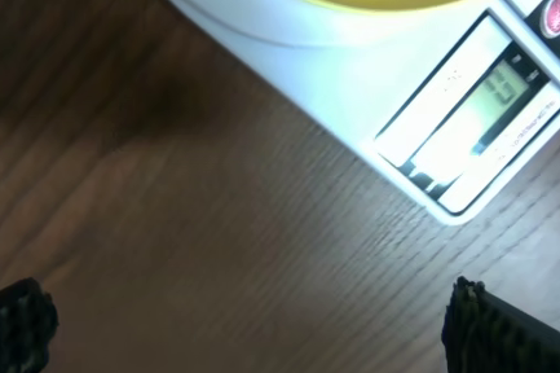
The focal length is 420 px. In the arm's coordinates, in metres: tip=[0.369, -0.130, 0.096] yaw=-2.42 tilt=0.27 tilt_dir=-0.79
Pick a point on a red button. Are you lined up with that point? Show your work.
Red button: pixel (556, 16)
Spot straight below the gripper: (256, 192)
Offset right in the picture: about 0.116 m
Offset up in the picture: about 0.078 m
Picture right, in the arm's axes = (cos(yaw), sin(yaw)) = (cos(-2.42), sin(-2.42)) = (-0.751, -0.661)
Picture up, in the arm's axes = (-sin(yaw), cos(yaw)) = (0.661, -0.751)
Move = offset right * picture right + offset up * picture up = 0.116 * (-0.751, -0.661) + 0.078 * (0.661, -0.751) = (-0.036, -0.135) m
Goal = tip + move = (0.369, -0.130) + (-0.036, -0.135) = (0.333, -0.265) m
Length of the move = sqrt((-0.036)^2 + (-0.135)^2) = 0.140 m
Lined up (within 0.02 m)? 0.140 >= 0.02, so no
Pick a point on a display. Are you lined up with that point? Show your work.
Display: pixel (459, 141)
Spot straight below the gripper: (256, 192)
Offset right in the picture: about 0.084 m
Offset up in the picture: about 0.027 m
Picture right, in the arm's axes = (cos(yaw), sin(yaw)) = (cos(-2.42), sin(-2.42)) = (-0.751, -0.661)
Picture up, in the arm's axes = (-sin(yaw), cos(yaw)) = (0.661, -0.751)
Move = offset right * picture right + offset up * picture up = 0.084 * (-0.751, -0.661) + 0.027 * (0.661, -0.751) = (-0.045, -0.076) m
Goal = tip + move = (0.369, -0.130) + (-0.045, -0.076) = (0.324, -0.206) m
Length of the move = sqrt((-0.045)^2 + (-0.076)^2) = 0.088 m
Lined up (within 0.02 m)? 0.088 >= 0.02, so no
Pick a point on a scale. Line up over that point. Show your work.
Scale: pixel (445, 88)
Spot straight below the gripper: (256, 192)
Offset right in the picture: about 0.074 m
Offset up in the picture: about 0.049 m
Picture right, in the arm's axes = (cos(yaw), sin(yaw)) = (cos(-2.42), sin(-2.42)) = (-0.751, -0.661)
Picture up, in the arm's axes = (-sin(yaw), cos(yaw)) = (0.661, -0.751)
Move = offset right * picture right + offset up * picture up = 0.074 * (-0.751, -0.661) + 0.049 * (0.661, -0.751) = (-0.023, -0.086) m
Goal = tip + move = (0.369, -0.130) + (-0.023, -0.086) = (0.346, -0.216) m
Length of the move = sqrt((-0.023)^2 + (-0.086)^2) = 0.089 m
Lined up before the move (within 0.02 m)? 0.089 >= 0.02, so no
